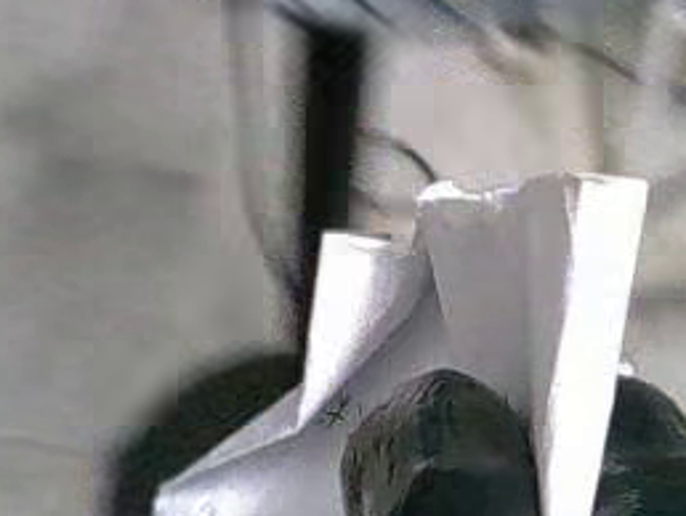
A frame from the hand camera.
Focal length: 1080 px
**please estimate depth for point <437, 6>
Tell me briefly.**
Point <437, 6> has a depth from the camera of 29.1 centimetres.

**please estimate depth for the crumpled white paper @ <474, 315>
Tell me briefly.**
The crumpled white paper @ <474, 315> has a depth from the camera of 10.1 centimetres.

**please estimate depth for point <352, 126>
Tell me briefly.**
Point <352, 126> has a depth from the camera of 47.8 centimetres.

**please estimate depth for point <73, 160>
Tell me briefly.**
Point <73, 160> has a depth from the camera of 96.9 centimetres.

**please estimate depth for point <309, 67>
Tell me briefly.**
Point <309, 67> has a depth from the camera of 46.0 centimetres.

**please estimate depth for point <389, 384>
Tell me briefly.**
Point <389, 384> has a depth from the camera of 12.2 centimetres.

